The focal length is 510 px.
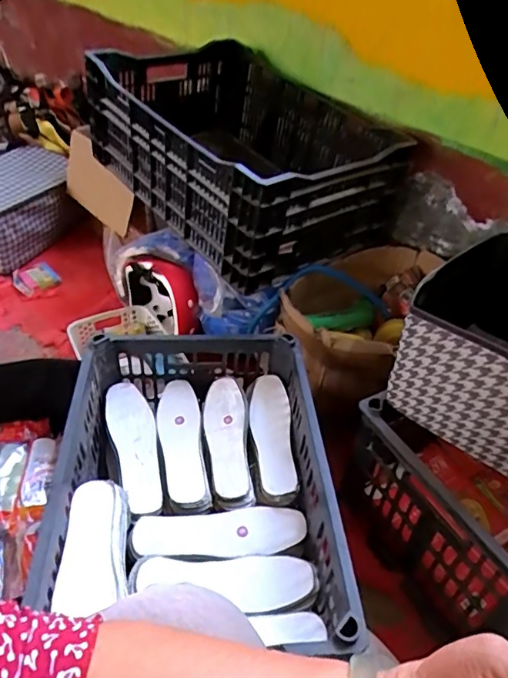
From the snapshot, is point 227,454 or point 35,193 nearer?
point 227,454

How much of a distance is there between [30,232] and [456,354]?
125.3cm

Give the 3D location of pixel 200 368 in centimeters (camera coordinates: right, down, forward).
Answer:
(-9.2, 5.1, 87.9)

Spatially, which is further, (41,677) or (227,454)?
(227,454)

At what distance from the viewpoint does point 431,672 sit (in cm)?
23.7

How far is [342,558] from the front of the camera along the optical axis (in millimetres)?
593

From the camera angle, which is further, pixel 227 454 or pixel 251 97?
pixel 251 97

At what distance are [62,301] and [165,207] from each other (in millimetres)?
460

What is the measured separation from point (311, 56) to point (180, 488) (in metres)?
1.006

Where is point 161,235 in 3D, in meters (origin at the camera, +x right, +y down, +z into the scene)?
(-0.214, -0.239, 1.174)

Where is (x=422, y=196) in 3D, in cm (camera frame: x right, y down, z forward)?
(35.7, -30.0, 107.5)

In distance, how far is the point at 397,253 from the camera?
3.680ft

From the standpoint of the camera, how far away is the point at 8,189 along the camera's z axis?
4.789ft

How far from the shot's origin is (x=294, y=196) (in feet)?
2.806

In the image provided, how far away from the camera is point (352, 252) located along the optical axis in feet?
3.573

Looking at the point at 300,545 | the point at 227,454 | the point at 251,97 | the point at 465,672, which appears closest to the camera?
the point at 465,672

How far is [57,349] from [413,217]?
0.903 meters

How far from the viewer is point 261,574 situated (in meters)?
0.660

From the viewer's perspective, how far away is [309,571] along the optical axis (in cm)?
65.8

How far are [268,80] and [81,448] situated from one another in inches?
36.93

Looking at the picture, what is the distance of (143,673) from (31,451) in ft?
2.517

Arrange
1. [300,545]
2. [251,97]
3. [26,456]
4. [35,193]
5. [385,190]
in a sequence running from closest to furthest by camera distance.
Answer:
[300,545] < [26,456] < [385,190] < [251,97] < [35,193]

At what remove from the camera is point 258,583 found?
649 mm
